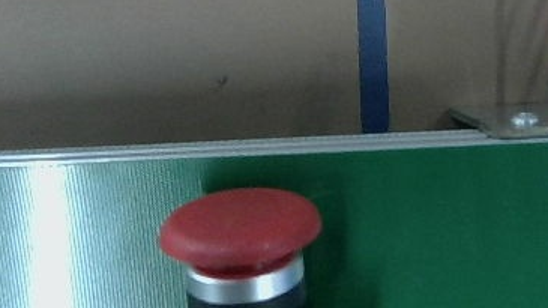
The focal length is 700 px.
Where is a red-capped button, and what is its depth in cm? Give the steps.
Position in the image: (233, 233)
Opposite edges: (161, 233), (319, 233)
Apparent size = 319 − 161 = 158 px
True size ≈ 3.9 cm
Distance from the camera = focal length × true size ÷ apparent size = 700 × 3.9 ÷ 158 = 17.3 cm
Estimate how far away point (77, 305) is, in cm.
19.8
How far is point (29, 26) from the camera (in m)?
0.258
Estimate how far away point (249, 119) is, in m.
0.258
